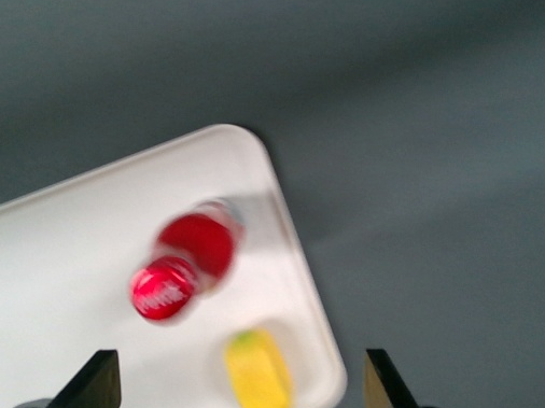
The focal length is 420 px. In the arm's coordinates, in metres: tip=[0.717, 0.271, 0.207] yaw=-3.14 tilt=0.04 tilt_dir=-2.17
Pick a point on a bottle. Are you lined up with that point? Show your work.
Bottle: pixel (195, 247)
Going straight down, the gripper lands at: (248, 253)
Error right in the image ≈ -0.026 m
Error up in the image ≈ 0.028 m
Image right, in the arm's axes = (cos(yaw), sin(yaw)) = (cos(-3.14), sin(-3.14)) = (-1.000, -0.002)
Image up, in the arm's axes = (-sin(yaw), cos(yaw)) = (0.002, -1.000)
Move = error right * image right + error up * image up = -0.026 * (-1.000, -0.002) + 0.028 * (0.002, -1.000) = (0.026, -0.028) m
Target = tip + move = (0.717, 0.271) + (0.026, -0.028) = (0.743, 0.243) m
Length of the move = sqrt(0.026^2 + (-0.028)^2) = 0.038 m
Lined up (within 0.02 m)? 0.038 >= 0.02, so no
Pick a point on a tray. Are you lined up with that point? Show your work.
Tray: pixel (23, 281)
Going straight down, the gripper lands at: (248, 253)
Error right in the image ≈ -0.197 m
Error up in the image ≈ -0.022 m
Image right, in the arm's axes = (cos(yaw), sin(yaw)) = (cos(-3.14), sin(-3.14)) = (-1.000, -0.002)
Image up, in the arm's axes = (-sin(yaw), cos(yaw)) = (0.002, -1.000)
Move = error right * image right + error up * image up = -0.197 * (-1.000, -0.002) + (-0.022) * (0.002, -1.000) = (0.197, 0.022) m
Target = tip + move = (0.717, 0.271) + (0.197, 0.022) = (0.914, 0.293) m
Length of the move = sqrt(0.197^2 + 0.022^2) = 0.198 m
Lined up (within 0.02 m)? 0.198 >= 0.02, so no
